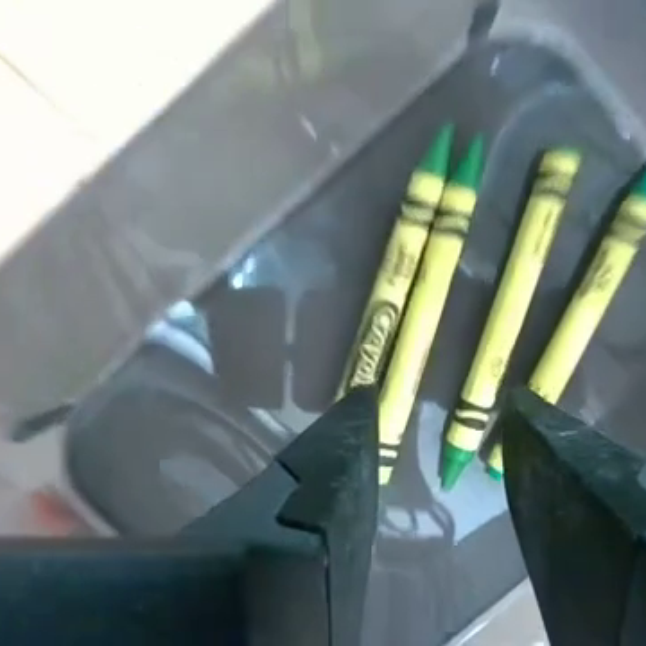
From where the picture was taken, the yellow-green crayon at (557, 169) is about 15.0 centimeters away.
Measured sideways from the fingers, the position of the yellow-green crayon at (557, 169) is 3.1 centimeters right.
